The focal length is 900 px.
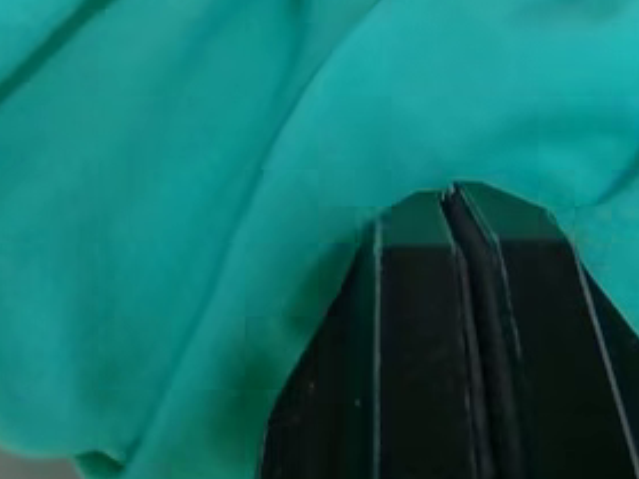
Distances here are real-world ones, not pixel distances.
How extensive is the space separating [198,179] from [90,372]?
23 mm

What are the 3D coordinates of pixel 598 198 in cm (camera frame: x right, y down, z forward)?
(3.3, -0.5, 10.2)

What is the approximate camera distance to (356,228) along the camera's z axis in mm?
95

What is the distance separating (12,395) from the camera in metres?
0.09

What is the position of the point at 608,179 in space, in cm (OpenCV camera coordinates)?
(3.4, -0.7, 10.3)

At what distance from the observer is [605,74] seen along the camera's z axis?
0.352 ft

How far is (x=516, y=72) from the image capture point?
0.10 metres

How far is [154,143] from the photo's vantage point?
0.332 feet

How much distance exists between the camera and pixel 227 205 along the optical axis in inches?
3.88

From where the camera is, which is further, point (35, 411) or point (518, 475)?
point (35, 411)

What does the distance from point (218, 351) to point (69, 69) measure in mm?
37

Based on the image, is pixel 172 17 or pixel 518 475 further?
pixel 172 17

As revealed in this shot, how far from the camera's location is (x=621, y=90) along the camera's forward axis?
0.350 feet

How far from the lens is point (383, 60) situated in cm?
10.4

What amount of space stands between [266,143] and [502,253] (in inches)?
1.50

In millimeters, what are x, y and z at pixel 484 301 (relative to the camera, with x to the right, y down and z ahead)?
(13, 5, 70)

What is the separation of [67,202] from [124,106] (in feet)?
0.04

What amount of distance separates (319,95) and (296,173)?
0.034ft

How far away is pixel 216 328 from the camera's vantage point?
91 millimetres

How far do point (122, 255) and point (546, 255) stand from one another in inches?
1.78
